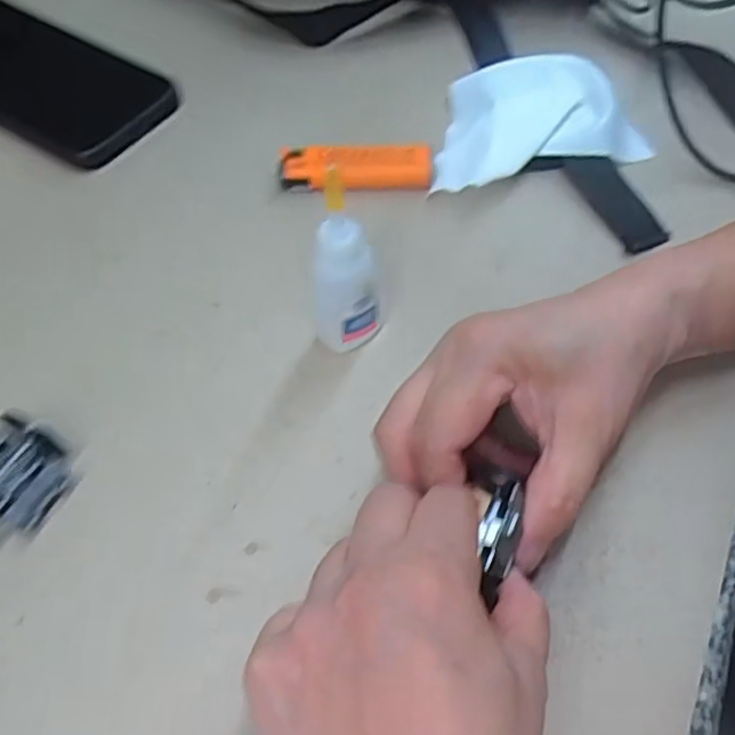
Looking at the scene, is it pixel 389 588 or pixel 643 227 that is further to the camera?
pixel 643 227

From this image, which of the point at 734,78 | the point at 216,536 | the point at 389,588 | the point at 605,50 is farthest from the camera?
the point at 605,50

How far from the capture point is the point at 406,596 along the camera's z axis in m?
0.174

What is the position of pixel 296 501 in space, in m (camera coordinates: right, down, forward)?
(-0.026, 0.055, 0.284)

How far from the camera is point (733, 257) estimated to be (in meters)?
0.266

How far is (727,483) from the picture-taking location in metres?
0.273

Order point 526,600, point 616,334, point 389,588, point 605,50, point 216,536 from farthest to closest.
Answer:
point 605,50 > point 216,536 > point 616,334 > point 526,600 > point 389,588

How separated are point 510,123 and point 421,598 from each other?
0.292m

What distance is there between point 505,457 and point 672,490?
7.1cm

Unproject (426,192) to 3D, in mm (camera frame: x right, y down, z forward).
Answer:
(35, -91, 380)

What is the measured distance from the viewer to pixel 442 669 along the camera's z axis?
164mm

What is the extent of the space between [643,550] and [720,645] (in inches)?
1.73

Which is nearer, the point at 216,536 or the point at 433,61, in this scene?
the point at 216,536

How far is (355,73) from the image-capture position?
1.528ft

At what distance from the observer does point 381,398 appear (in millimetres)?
315

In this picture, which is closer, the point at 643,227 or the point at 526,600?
the point at 526,600

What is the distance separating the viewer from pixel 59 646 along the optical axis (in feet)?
0.857

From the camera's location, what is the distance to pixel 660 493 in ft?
0.881

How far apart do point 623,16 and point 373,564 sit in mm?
414

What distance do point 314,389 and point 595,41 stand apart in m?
0.312

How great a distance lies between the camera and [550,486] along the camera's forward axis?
23.1 cm

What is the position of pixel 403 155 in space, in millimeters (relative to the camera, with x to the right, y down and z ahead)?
(23, -110, 382)

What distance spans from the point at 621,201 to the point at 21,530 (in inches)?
12.59
